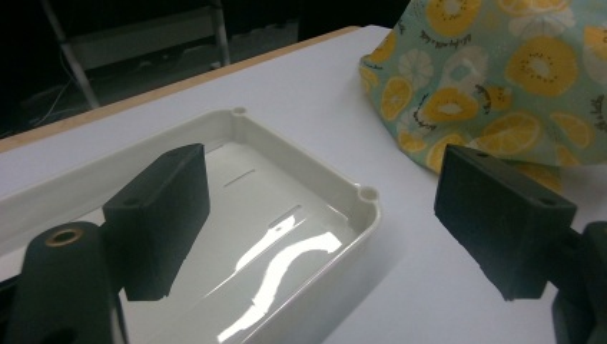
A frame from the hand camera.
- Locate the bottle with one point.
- There isn't a bottle in this view.
- Depth of the spot at (188, 66) from the viewer?
- Around 203.2 cm.
- which one is more distant the cloth seen at (501, 65) or the spot at (65, 73)
- The spot at (65, 73).
